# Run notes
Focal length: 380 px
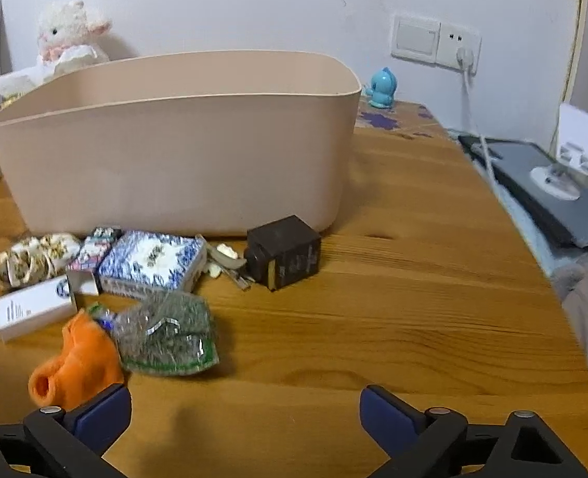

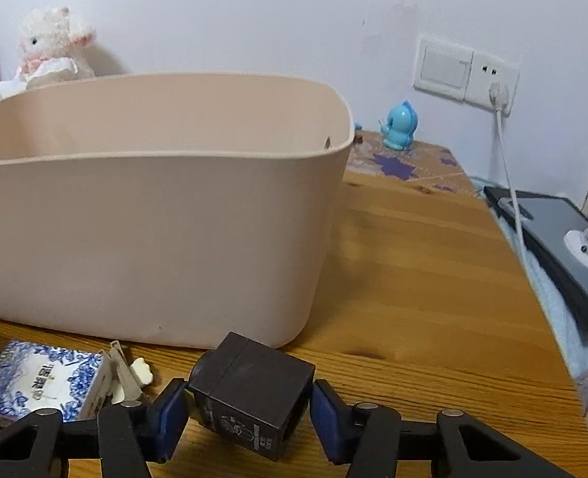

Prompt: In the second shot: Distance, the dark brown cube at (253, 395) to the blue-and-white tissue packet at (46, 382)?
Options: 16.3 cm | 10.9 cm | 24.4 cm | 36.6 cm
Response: 10.9 cm

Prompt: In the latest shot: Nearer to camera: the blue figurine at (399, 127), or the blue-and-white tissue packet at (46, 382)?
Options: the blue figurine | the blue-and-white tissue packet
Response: the blue-and-white tissue packet

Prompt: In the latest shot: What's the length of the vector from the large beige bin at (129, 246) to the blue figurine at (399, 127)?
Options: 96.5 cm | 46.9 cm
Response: 46.9 cm

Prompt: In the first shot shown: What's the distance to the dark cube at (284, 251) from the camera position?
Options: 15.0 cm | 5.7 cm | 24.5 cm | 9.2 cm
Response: 24.5 cm

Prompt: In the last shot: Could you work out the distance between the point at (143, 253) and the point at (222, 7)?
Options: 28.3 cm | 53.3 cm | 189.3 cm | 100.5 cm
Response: 53.3 cm

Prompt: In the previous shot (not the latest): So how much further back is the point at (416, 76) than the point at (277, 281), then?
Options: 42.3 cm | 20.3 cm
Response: 42.3 cm

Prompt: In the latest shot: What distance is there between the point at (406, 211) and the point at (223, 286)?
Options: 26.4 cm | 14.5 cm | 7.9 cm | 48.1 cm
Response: 26.4 cm

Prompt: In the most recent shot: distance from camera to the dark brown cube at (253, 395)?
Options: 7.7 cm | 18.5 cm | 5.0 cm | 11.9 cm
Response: 11.9 cm

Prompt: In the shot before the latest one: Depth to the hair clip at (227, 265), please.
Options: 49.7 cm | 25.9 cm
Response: 25.9 cm

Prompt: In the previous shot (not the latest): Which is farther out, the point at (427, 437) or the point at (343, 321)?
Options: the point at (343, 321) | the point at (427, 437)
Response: the point at (343, 321)

